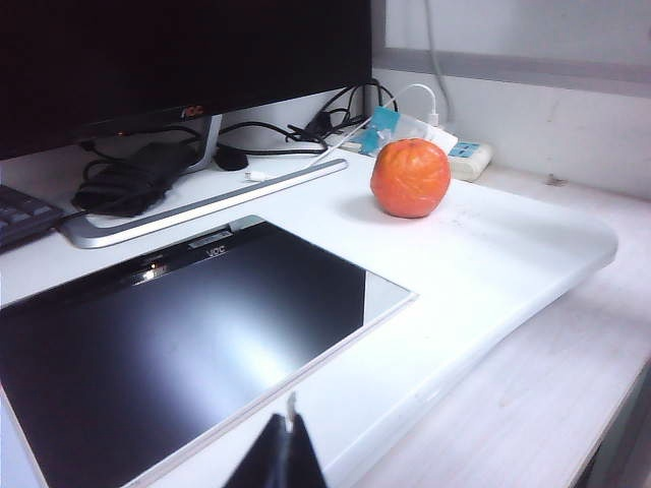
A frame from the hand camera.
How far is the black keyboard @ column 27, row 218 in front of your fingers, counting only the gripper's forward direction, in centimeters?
30.1 cm.
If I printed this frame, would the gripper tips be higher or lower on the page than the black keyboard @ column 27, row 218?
Lower.
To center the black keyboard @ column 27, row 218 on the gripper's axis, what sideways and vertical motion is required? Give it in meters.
Left 0.263 m; down 0.097 m.
